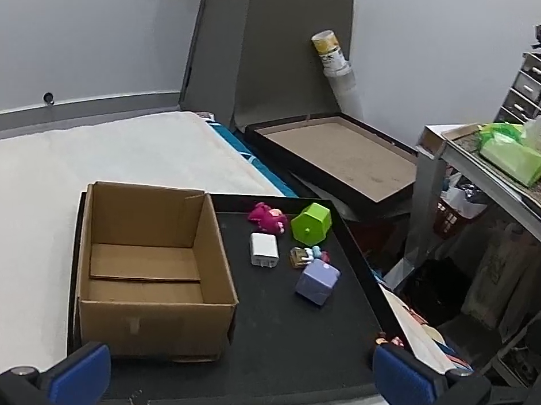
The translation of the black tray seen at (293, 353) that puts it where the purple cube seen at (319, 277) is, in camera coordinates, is 4cm to the right, 9cm up and 5cm forward.
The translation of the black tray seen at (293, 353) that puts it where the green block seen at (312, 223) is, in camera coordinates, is 4cm to the right, 16cm up and 13cm forward.
